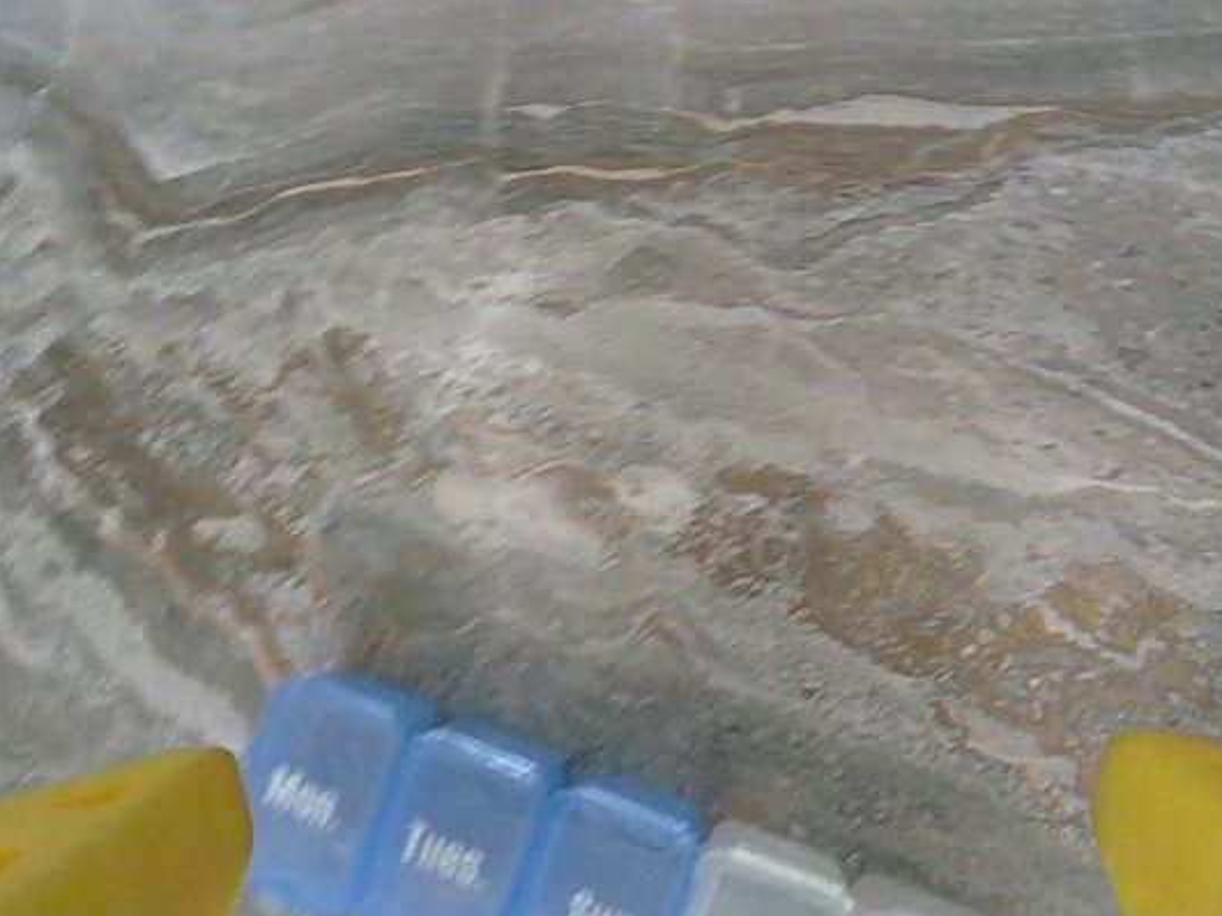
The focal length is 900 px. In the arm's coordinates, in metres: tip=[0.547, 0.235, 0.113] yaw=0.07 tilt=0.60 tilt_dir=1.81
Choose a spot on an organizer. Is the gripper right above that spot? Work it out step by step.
Organizer: pixel (613, 884)
Where the gripper would land: (721, 684)
Offset right in the picture ~ -0.018 m
Offset up in the picture ~ -0.032 m
Picture right, in the arm's axes = (cos(yaw), sin(yaw)) = (cos(0.07), sin(0.07)) = (0.998, 0.070)
Picture up, in the arm's axes = (-sin(yaw), cos(yaw)) = (-0.070, 0.998)
Move = offset right * picture right + offset up * picture up = -0.018 * (0.998, 0.070) + (-0.032) * (-0.070, 0.998) = (-0.016, -0.033) m
Goal = tip + move = (0.547, 0.235) + (-0.016, -0.033) = (0.531, 0.202) m
Length of the move = sqrt((-0.016)**2 + (-0.033)**2) = 0.037 m
Lined up (within 0.02 m)? 0.037 >= 0.02, so no
